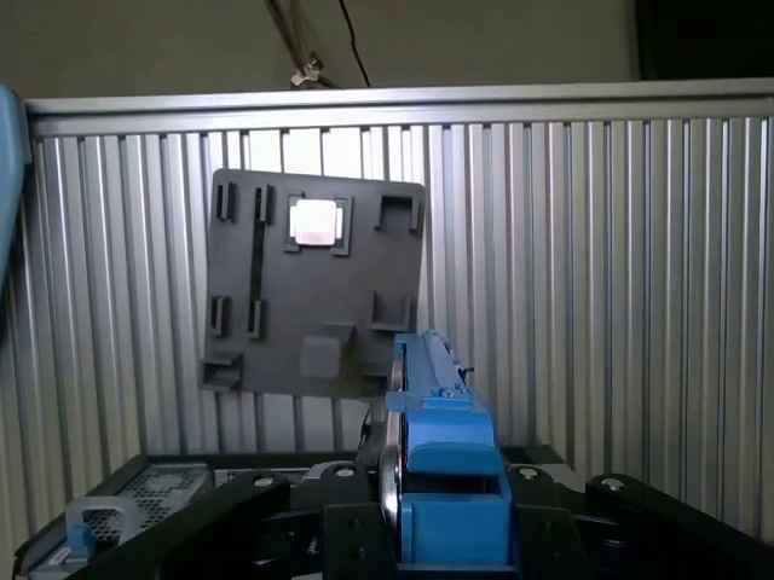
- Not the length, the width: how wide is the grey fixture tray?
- Roughly 0.21 metres.
